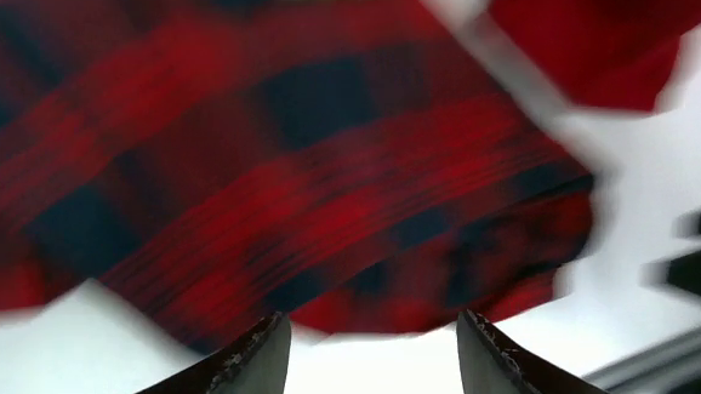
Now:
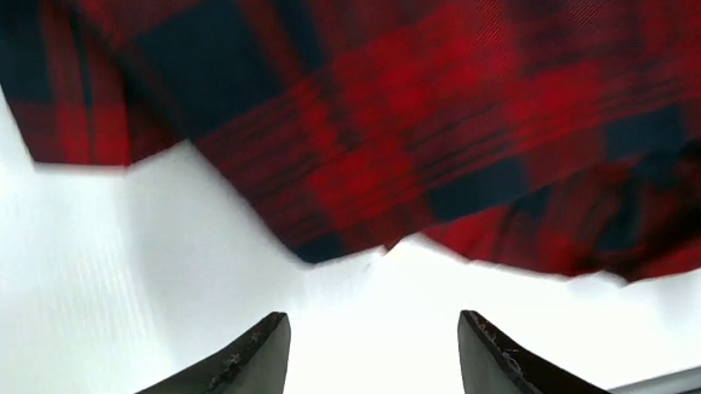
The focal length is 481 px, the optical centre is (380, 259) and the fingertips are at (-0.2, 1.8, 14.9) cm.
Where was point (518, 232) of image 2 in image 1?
[367, 305]
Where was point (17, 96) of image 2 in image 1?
out of view
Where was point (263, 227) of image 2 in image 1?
[158, 335]
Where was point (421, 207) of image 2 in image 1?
[271, 302]
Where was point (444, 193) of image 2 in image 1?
[285, 289]
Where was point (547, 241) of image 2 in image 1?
[397, 308]
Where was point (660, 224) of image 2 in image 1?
[492, 278]
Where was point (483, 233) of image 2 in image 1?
[336, 311]
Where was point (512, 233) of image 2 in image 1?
[363, 307]
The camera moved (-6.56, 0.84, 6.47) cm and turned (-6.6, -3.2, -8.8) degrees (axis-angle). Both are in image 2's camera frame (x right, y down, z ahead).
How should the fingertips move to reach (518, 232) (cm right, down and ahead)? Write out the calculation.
Same point in image 1: (367, 305)
Lens distortion: small
Corrected for the turn = (367, 305) rotated by (6.6, 3.2, 8.8) degrees = (391, 249)
Disparity in x = 391 - 518 = -127 px
Pixels from centre = 391 - 380 = 11 px
Depth = (focal length · move right - pixels from centre · move ahead) / disparity = (481 · (-6.56) - 11 · 6.47) / (-127) = (-3155.36 - 71.17) / (-127) = -3226.53 / (-127) = 25.4 cm
Right of the camera = (x - centre x) · depth / focal length = (518 - 380) · 25.4 / 481 = 7.3 cm
Down from the camera = (y - centre y) · depth / focal length = (232 - 259) · 25.4 / 481 = -1.4 cm
Offset = (right, down, depth) - fingertips = (7.3, -1.4, 25.4) - (-0.2, 1.8, 14.9) = (7.5, -3.2, 10.5) cm
If I closed now, would that point be between the fingertips? no
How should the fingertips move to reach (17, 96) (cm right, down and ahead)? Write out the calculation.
Same point in image 1: out of view, so can't triangulate
Depth ≈ 19.3 cm
Right of the camera ≈ -14.8 cm
Down from the camera ≈ -6.6 cm
Offset = (right, down, depth) - fingertips = (-14.8, -6.6, 19.3) - (-0.2, 1.8, 14.9) = (-14.6, -8.4, 4.4) cm
If I closed now, would that point be between the fingertips? no
